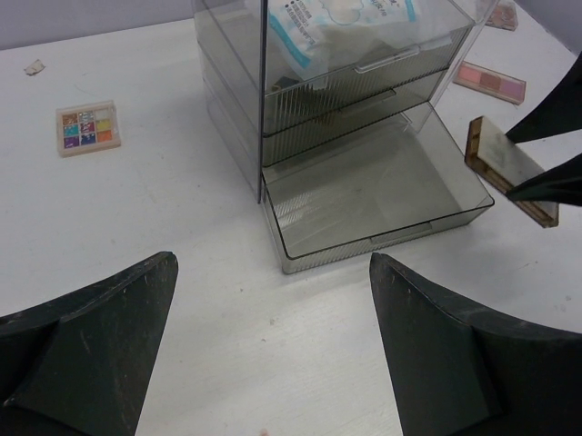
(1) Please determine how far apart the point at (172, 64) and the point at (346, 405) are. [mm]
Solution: Roughly 493 mm.
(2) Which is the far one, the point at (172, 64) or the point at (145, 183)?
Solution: The point at (172, 64).
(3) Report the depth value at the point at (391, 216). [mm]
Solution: Roughly 424 mm.
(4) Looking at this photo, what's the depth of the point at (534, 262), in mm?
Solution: Roughly 409 mm.
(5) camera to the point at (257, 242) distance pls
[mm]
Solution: Roughly 395 mm.
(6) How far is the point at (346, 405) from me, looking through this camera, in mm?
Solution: Roughly 326 mm.
